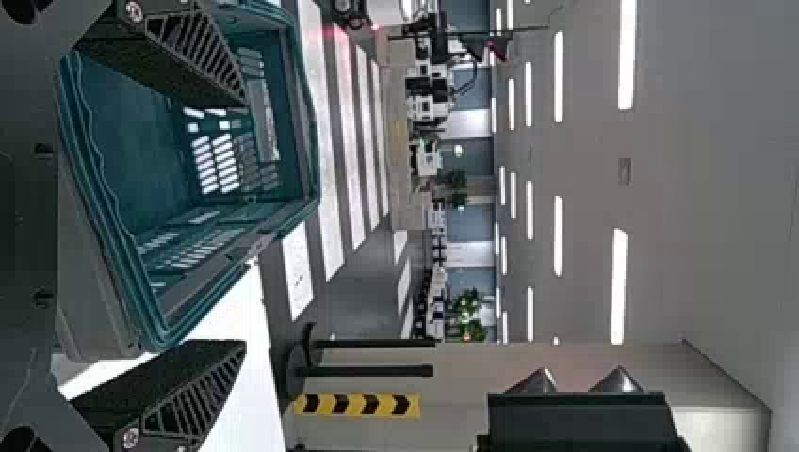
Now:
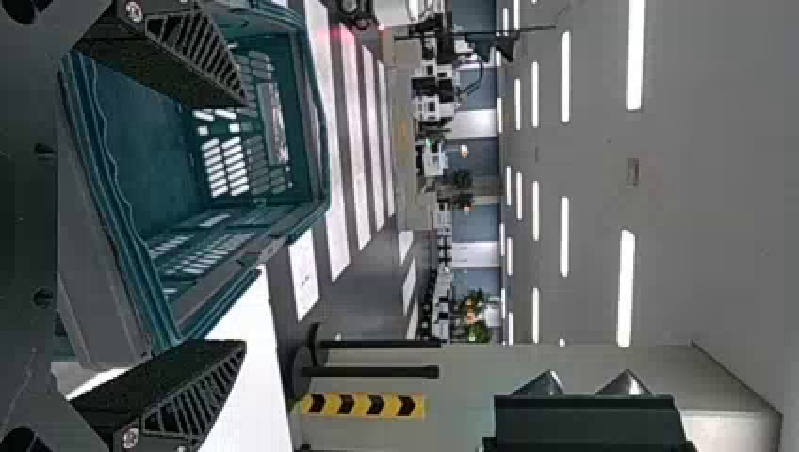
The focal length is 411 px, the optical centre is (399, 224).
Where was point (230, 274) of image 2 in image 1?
[219, 268]
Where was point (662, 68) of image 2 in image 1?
[653, 68]
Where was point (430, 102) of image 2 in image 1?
[424, 102]
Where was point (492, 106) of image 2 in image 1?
[486, 106]
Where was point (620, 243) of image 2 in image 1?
[613, 243]
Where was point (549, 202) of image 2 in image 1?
[542, 202]
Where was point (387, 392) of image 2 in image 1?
[381, 392]
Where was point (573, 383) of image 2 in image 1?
[566, 380]
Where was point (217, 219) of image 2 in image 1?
[208, 215]
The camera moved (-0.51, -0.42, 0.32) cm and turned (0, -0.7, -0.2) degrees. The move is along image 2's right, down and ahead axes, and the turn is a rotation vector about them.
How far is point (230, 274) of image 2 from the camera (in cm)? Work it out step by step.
Match in image 1: (219, 268)
Lens distortion: small
With the camera's turn undone = (219, 268) rotated by (0, 0.7, 0.2) degrees = (225, 267)
Parallax in y = 267 − 274 = -7 px, too small to triangulate
Depth by eye ≈ 28.6 cm
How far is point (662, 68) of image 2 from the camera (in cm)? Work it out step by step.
Match in image 1: (653, 68)
Lens distortion: small
With the camera's turn undone = (653, 68) rotated by (0, 0.7, 0.2) degrees = (661, 68)
Parallax in x = 661 − 662 = -1 px, too small to triangulate
Depth by eye ≈ 326.1 cm
